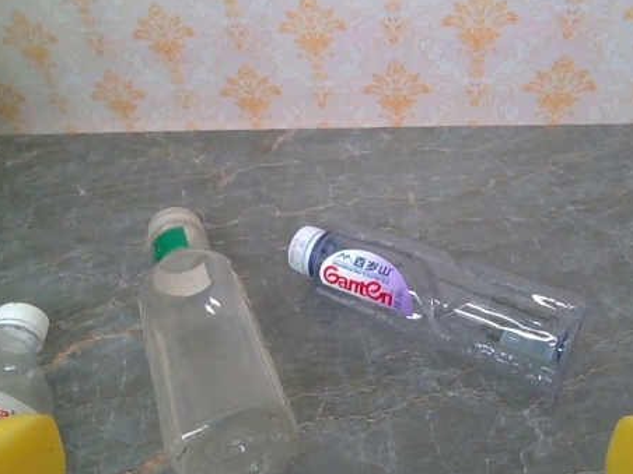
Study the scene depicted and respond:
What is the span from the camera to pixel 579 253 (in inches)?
14.80

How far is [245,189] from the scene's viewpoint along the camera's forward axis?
1.574ft

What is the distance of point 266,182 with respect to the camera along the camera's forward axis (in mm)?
483

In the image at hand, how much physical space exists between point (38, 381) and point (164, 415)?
110 millimetres

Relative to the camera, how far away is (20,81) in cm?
57.6

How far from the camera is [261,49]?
50.3 cm

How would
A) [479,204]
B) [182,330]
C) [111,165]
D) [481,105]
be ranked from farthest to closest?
[111,165] > [481,105] > [479,204] > [182,330]

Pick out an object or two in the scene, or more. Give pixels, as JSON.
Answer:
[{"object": "purple-labelled clear bottle", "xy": [440, 299]}, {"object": "clear green-collared bottle", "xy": [216, 374]}]

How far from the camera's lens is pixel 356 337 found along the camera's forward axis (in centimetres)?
34.8

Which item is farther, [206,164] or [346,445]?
[206,164]

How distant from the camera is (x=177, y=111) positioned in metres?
0.565

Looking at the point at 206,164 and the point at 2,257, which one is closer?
the point at 2,257

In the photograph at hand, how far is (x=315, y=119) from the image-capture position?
0.541m

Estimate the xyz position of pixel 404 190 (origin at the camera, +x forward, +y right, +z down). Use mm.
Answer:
(451, 72, -38)

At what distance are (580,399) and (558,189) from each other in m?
0.188

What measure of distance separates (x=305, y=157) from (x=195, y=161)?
0.349 feet

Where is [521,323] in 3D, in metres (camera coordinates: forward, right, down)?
(0.286, 0.108, 0.046)

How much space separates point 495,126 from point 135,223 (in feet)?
1.096
